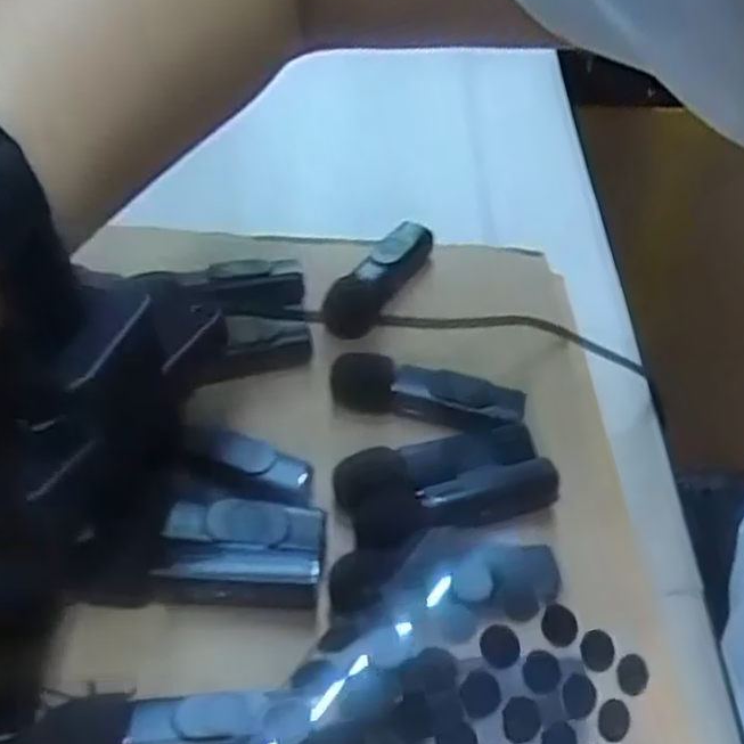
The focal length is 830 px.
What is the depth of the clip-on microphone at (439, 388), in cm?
27.8
